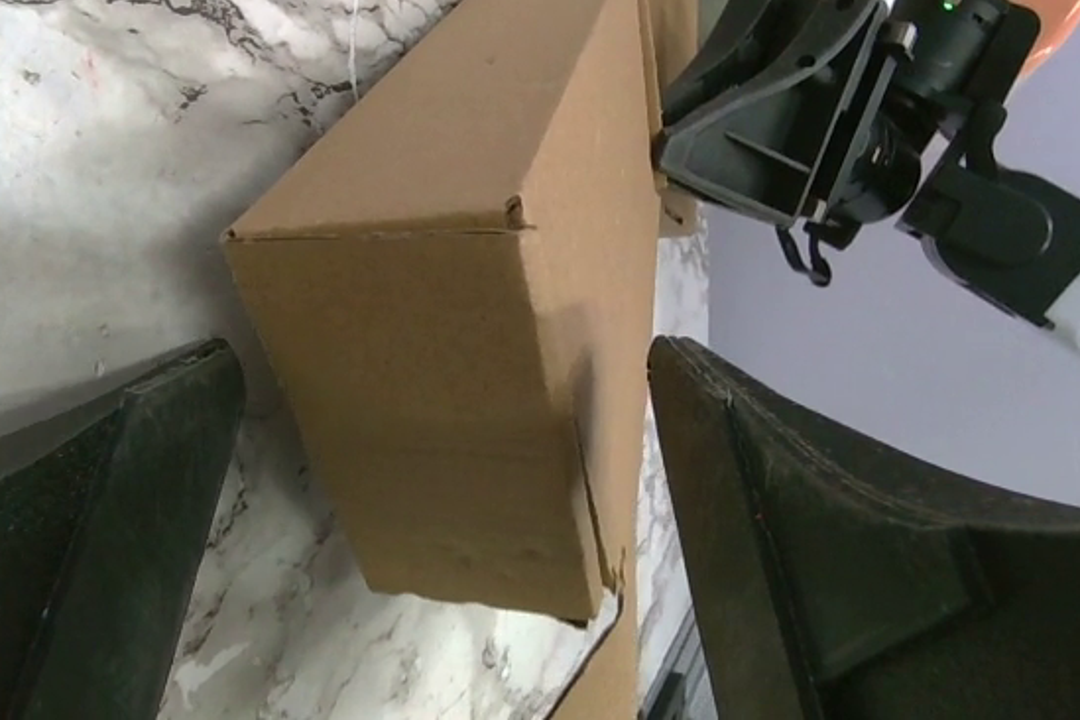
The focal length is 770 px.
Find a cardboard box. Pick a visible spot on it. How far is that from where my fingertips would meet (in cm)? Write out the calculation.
Where the fingertips would meet: pixel (443, 354), depth ≈ 14.9 cm
Cardboard box: pixel (445, 268), depth ≈ 11.4 cm
Ahead = object depth − fingertip depth = 11.4 − 14.9 = -3.5 cm
Right of the fingertips ≈ 0.2 cm
Down from the fingertips ≈ -1.7 cm
Distance = √(ahead² + right² + down²) = √((-3.5)² + 0.2² + (-1.7)²) = 3.9 cm
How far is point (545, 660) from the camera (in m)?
0.32
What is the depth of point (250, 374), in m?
0.16
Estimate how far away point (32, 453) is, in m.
0.09
